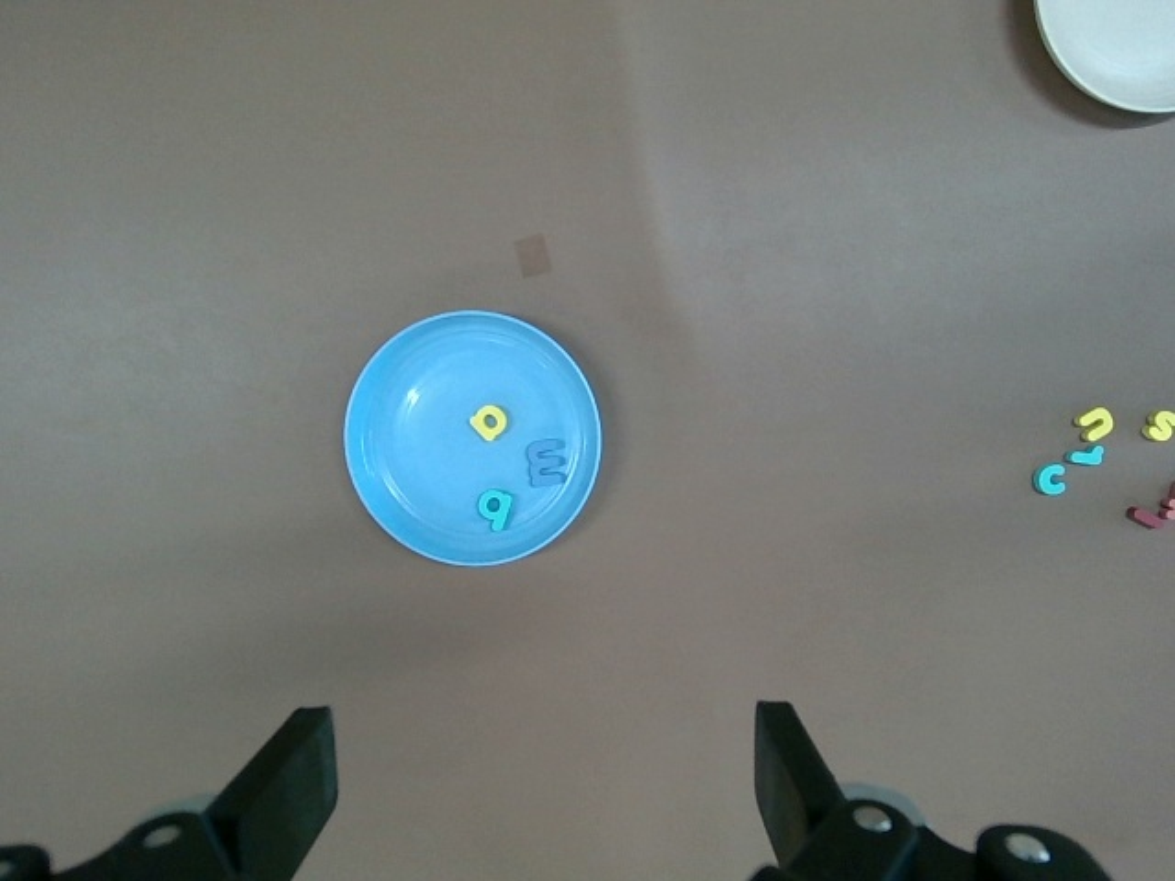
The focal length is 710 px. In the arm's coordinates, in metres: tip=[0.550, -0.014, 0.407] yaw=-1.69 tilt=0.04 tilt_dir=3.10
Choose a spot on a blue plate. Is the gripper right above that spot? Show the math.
Blue plate: pixel (474, 439)
Going straight down, the gripper lands at: (579, 462)
Gap right in the picture ~ -0.083 m
Gap up in the picture ~ 0.019 m
Picture right, in the arm's axes = (cos(yaw), sin(yaw)) = (cos(-1.69), sin(-1.69)) = (-0.119, -0.993)
Picture up, in the arm's axes = (-sin(yaw), cos(yaw)) = (0.993, -0.119)
Move = gap right * picture right + gap up * picture up = -0.083 * (-0.119, -0.993) + 0.019 * (0.993, -0.119) = (0.029, 0.080) m
Target = tip + move = (0.550, -0.014) + (0.029, 0.080) = (0.579, 0.066) m
Distance to move = sqrt(0.029**2 + 0.080**2) = 0.085 m
Lined up (within 0.02 m)? 0.085 >= 0.02, so no
